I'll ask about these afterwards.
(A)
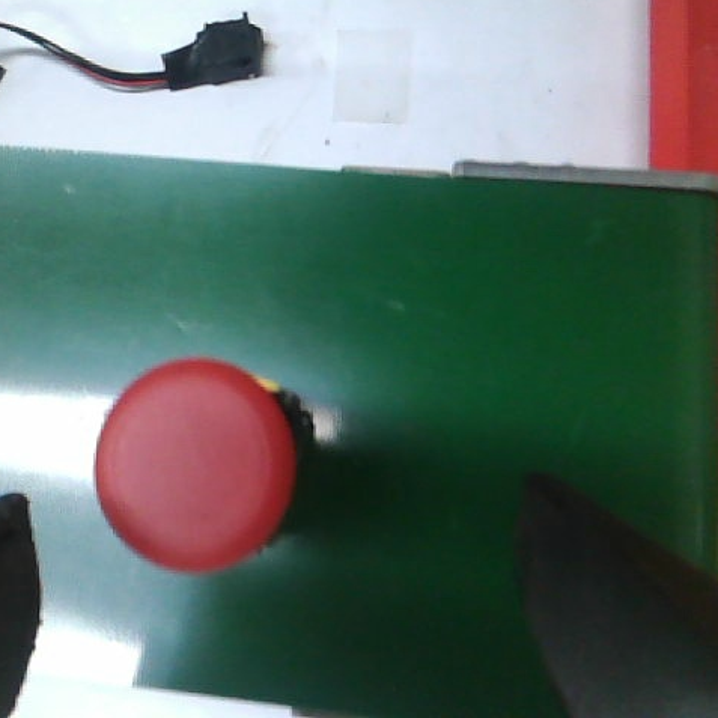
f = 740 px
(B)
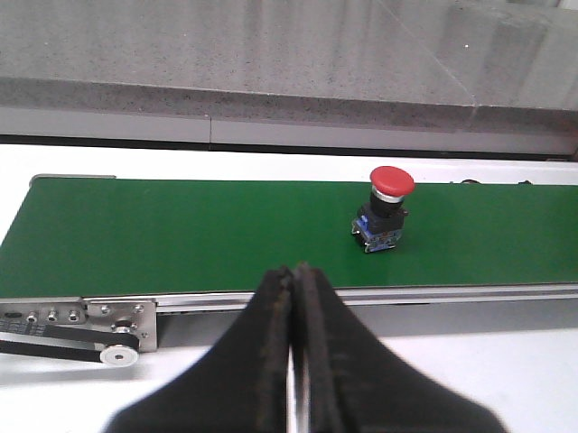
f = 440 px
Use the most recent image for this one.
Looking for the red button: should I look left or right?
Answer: right
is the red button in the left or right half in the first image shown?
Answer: left
